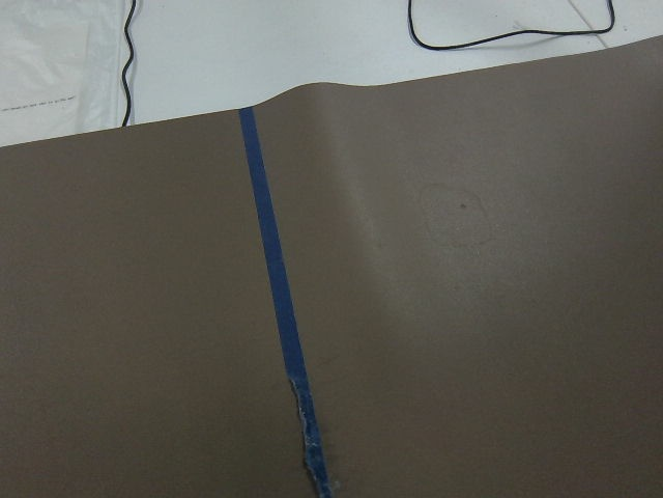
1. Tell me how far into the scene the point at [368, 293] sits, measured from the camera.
about 27.0 cm
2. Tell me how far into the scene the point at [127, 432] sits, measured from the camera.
about 23.4 cm
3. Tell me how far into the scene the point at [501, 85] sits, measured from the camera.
about 35.5 cm
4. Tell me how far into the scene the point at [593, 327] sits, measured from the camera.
about 25.9 cm
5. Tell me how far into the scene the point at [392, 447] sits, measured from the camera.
about 22.9 cm
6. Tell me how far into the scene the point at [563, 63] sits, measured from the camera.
about 36.7 cm
